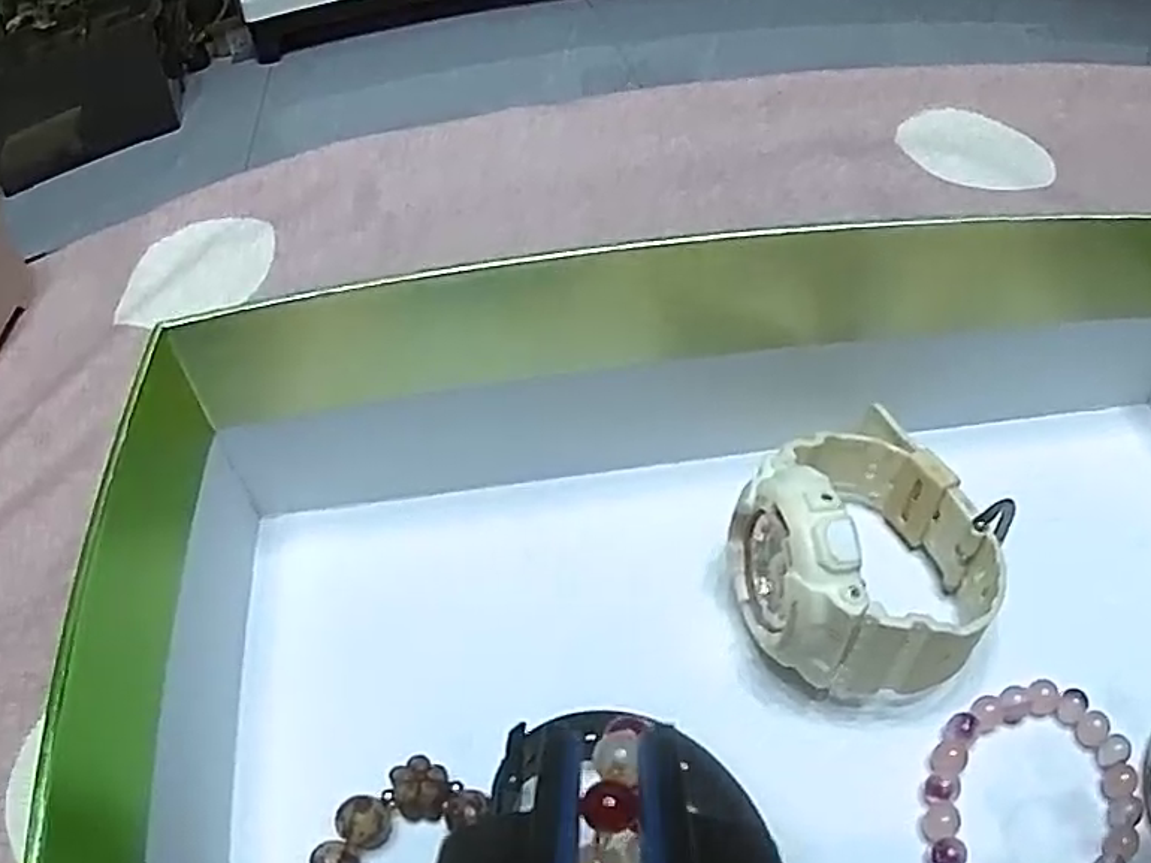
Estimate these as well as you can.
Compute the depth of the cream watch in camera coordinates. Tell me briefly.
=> 7.1 inches or so.
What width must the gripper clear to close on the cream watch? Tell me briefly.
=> Maybe 2.3 inches.
